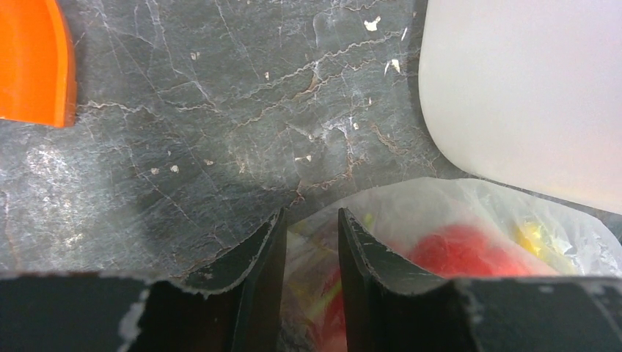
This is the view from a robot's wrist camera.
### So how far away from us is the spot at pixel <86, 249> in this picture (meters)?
0.115 m

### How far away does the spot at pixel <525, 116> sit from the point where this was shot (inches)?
5.1 in

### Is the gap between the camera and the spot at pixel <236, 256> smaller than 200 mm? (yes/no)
yes

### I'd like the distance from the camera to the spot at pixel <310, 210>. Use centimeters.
16.0 cm

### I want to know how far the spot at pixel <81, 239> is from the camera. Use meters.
0.114 m

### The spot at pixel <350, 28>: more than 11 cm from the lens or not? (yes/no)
yes

